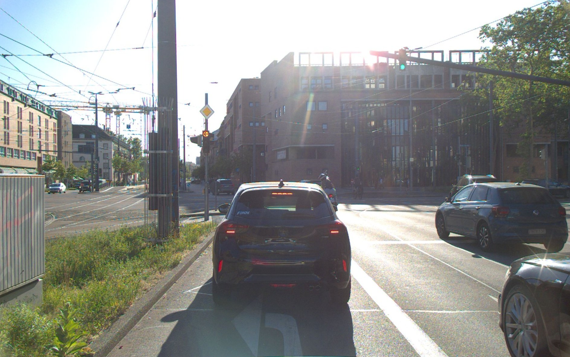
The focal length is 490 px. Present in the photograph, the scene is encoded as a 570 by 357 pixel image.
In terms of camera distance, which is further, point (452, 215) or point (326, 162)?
point (326, 162)

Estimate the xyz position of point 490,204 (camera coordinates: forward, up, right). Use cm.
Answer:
(1049, -54, 445)

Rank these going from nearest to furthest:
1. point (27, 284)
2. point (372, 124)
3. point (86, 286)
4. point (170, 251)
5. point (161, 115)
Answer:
point (27, 284)
point (86, 286)
point (170, 251)
point (161, 115)
point (372, 124)

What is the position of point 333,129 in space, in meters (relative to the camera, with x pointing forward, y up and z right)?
(74.77, 7.20, 7.45)

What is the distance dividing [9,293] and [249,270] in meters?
2.37

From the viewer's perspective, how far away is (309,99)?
75013mm

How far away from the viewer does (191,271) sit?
26.3 ft

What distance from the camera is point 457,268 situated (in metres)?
8.54

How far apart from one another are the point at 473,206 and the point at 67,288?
8.83 meters

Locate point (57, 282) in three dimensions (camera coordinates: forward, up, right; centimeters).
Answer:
(698, -141, -324)

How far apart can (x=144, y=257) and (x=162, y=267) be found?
1.22 m

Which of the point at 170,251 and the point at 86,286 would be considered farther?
the point at 170,251

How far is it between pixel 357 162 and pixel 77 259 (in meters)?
59.8

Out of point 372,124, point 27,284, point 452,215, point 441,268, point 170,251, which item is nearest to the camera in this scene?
point 27,284

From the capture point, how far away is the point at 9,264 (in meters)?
4.63

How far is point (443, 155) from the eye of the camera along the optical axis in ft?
234

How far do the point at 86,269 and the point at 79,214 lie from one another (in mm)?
18908

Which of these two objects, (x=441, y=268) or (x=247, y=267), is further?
(x=441, y=268)

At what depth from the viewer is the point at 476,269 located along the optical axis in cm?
844

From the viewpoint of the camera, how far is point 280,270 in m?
5.48

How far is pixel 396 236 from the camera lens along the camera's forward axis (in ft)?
42.8

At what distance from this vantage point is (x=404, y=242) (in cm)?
1188

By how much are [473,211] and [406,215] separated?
31.8ft
